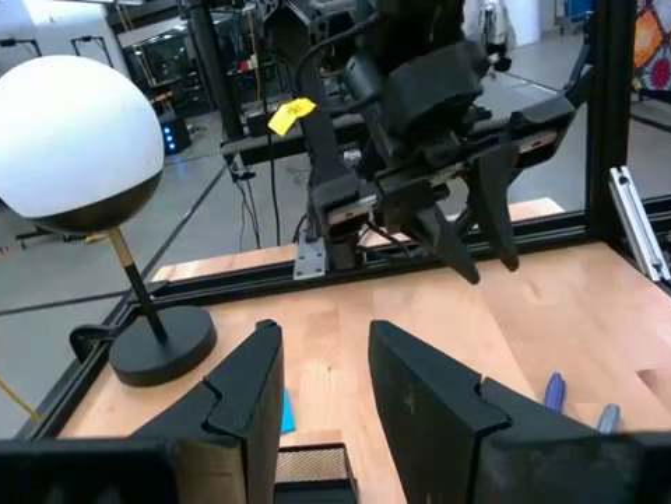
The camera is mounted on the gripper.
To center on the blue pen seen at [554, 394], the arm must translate right.
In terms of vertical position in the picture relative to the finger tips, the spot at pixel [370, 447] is further down.
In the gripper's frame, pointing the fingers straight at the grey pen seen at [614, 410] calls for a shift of 28.1 centimeters right and 20.5 centimeters down.
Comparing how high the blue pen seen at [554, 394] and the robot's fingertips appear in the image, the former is lower.
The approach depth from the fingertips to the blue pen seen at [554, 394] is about 25.2 centimeters.
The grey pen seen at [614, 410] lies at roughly 39.1 centimeters from the camera.
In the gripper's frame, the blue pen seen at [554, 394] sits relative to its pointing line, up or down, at 20.6 centimeters down.
